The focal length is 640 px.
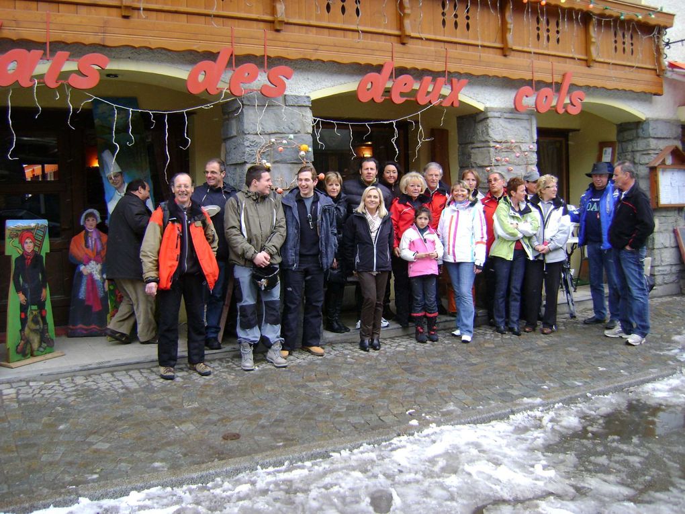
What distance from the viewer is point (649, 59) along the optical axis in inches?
393

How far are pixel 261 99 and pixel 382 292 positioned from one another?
2478 millimetres

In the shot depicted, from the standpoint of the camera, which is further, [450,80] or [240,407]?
[450,80]

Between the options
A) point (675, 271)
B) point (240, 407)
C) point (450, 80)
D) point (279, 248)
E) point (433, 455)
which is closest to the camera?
point (433, 455)

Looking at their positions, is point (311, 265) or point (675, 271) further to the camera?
point (675, 271)

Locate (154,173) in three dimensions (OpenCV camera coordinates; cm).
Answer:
(-238, -107, 807)

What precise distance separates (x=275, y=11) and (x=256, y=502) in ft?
17.1

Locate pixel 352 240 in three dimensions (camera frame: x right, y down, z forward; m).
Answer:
(0.11, -0.18, 6.94)

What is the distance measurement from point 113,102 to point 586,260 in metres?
7.83

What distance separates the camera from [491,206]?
7.81 m

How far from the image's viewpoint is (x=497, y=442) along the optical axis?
447 cm

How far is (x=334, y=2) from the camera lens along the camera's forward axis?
24.1ft

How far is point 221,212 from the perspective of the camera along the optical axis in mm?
6617

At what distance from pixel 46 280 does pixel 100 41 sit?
8.04 feet

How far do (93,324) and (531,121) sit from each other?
6.31 m

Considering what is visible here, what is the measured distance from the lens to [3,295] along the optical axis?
7.24 metres

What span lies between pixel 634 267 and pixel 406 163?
13.3ft

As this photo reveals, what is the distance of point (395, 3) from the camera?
7.74 meters

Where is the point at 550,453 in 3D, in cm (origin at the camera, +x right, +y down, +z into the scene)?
(140, 133, 430)

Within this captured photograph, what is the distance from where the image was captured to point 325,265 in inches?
259

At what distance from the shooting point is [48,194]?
7645mm

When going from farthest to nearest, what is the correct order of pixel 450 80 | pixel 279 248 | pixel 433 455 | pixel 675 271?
pixel 675 271
pixel 450 80
pixel 279 248
pixel 433 455
